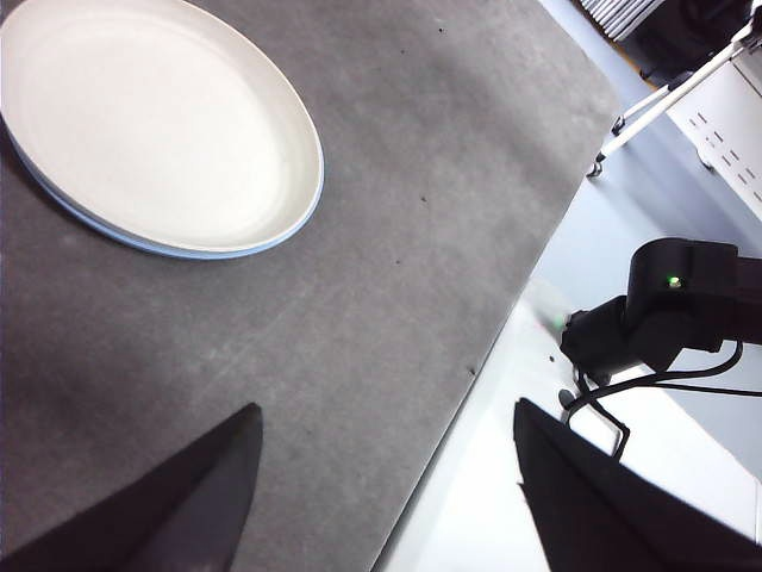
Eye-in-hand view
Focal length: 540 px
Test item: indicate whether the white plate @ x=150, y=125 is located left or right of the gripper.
left

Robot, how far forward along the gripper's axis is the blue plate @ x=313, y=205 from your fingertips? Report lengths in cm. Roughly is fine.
28

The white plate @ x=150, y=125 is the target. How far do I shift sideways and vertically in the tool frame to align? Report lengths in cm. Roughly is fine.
left by 16, then up by 4

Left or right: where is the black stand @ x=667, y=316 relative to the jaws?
right

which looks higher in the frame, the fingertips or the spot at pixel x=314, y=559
the fingertips

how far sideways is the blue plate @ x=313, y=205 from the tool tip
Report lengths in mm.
left by 56

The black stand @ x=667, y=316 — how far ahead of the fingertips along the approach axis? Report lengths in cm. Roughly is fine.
25

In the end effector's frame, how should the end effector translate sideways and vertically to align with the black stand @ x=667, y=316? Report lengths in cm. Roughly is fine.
right by 20, then down by 8

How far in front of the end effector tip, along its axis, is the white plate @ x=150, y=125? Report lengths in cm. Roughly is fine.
27

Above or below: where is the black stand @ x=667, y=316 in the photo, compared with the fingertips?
above

